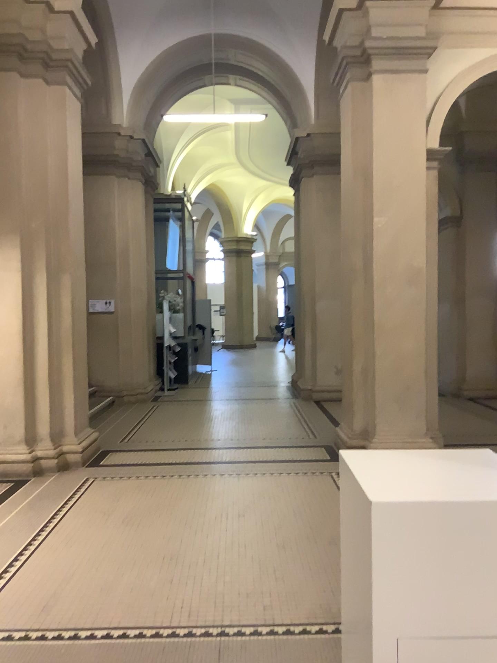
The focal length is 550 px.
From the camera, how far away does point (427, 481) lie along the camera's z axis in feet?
6.00

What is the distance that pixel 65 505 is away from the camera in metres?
4.48

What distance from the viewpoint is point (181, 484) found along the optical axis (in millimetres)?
4977

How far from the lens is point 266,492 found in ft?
15.4

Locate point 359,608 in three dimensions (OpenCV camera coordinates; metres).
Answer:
(0.40, 1.01, 1.94)

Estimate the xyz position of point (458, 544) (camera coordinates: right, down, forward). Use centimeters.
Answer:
(63, 65, 163)

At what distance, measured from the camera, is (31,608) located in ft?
9.61

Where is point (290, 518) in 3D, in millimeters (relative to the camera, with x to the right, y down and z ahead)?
(319, 1451, 4121)

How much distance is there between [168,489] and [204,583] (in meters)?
1.71

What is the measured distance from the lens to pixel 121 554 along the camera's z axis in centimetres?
359

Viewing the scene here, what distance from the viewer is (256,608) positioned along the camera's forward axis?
292cm

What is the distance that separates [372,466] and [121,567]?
214 centimetres

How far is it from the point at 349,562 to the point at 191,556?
180cm

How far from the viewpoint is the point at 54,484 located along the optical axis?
4996mm

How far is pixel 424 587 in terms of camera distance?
1.63 meters
